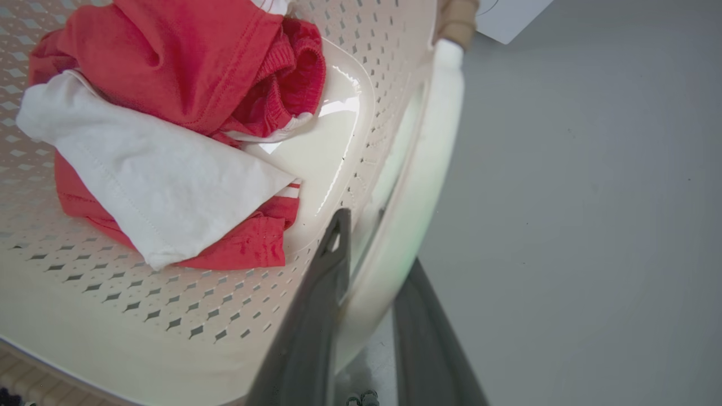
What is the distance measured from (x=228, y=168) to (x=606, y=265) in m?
0.52

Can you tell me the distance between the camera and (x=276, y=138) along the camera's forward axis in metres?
0.26

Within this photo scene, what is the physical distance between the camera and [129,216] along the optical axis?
195mm

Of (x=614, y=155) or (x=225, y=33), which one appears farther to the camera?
(x=614, y=155)

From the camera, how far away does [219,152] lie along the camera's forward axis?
22.0cm

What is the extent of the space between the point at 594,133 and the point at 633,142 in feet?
0.24

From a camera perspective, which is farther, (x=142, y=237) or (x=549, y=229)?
(x=549, y=229)

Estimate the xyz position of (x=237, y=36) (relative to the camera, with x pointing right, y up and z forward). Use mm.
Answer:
(-86, 116, 194)

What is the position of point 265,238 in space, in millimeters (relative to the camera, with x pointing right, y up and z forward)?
(-73, -30, 220)

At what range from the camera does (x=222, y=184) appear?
0.22 metres

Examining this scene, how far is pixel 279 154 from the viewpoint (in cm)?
26.0

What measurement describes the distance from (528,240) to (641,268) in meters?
0.19

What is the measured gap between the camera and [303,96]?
0.822 feet

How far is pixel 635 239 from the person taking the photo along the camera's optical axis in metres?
0.41

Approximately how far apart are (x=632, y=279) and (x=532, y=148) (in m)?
0.25

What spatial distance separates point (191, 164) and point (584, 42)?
599 mm

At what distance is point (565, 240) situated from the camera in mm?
406

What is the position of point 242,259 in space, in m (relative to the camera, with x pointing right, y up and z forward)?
(-0.091, -0.046, 0.217)

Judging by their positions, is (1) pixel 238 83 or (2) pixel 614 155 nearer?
(1) pixel 238 83

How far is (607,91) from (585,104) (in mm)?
52

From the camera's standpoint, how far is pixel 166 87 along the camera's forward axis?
195 mm
